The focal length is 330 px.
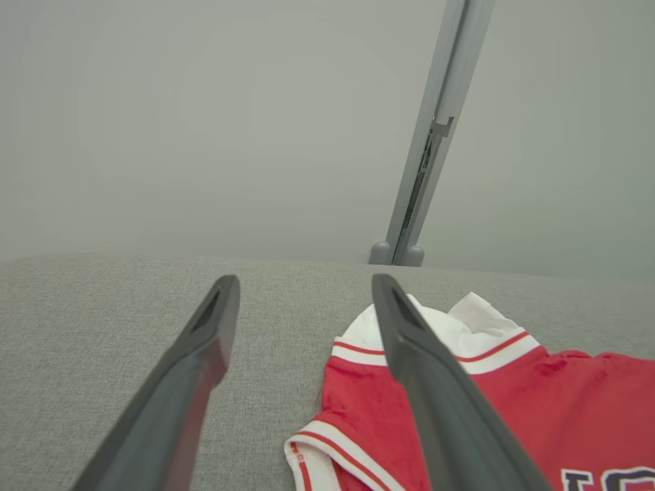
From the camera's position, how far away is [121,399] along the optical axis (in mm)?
195

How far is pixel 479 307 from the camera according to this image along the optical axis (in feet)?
0.846

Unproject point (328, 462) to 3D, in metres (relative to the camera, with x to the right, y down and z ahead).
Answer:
(0.001, 0.121, 0.178)

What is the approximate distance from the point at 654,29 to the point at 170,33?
808 mm

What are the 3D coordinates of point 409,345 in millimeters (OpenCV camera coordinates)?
(19, 23, 77)

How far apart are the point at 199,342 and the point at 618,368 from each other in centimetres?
33.6

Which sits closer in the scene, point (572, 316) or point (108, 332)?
point (108, 332)

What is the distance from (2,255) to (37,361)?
2.167ft

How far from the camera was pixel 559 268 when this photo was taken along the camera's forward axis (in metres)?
0.798

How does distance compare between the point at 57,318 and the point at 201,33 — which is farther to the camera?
the point at 201,33

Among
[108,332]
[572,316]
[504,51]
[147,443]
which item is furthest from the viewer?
[504,51]

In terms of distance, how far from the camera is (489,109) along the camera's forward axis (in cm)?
61.8

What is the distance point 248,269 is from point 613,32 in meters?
0.719

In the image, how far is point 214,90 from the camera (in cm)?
56.4

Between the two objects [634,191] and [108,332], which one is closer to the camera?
[108,332]

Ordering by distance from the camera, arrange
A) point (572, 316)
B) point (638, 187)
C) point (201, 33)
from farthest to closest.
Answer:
1. point (638, 187)
2. point (201, 33)
3. point (572, 316)

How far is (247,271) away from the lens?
13.92 inches

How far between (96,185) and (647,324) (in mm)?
853

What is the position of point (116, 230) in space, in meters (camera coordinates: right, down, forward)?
(-0.430, -0.032, 0.660)

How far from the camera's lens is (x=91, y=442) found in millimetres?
170

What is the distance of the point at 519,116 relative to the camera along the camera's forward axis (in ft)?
2.052

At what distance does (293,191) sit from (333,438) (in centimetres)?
53.3

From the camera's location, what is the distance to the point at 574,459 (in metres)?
0.194
